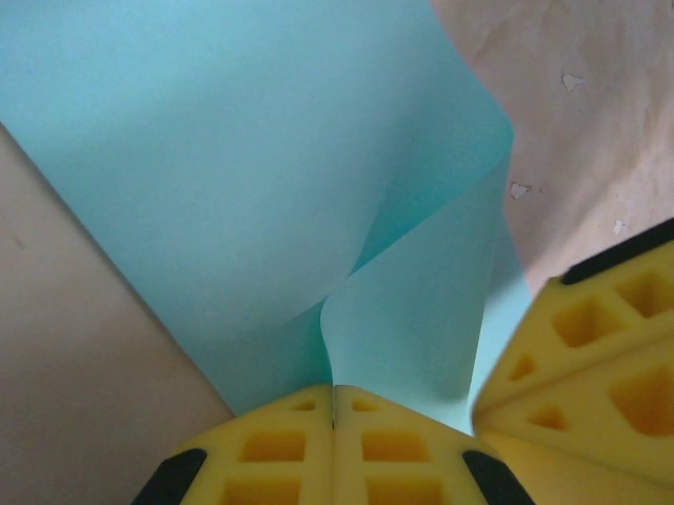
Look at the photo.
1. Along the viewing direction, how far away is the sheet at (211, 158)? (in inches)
3.0 inches
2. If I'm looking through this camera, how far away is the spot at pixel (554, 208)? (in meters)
0.151 meters
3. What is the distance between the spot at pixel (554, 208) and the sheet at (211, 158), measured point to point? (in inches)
5.0 inches
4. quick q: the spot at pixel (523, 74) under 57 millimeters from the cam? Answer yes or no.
no
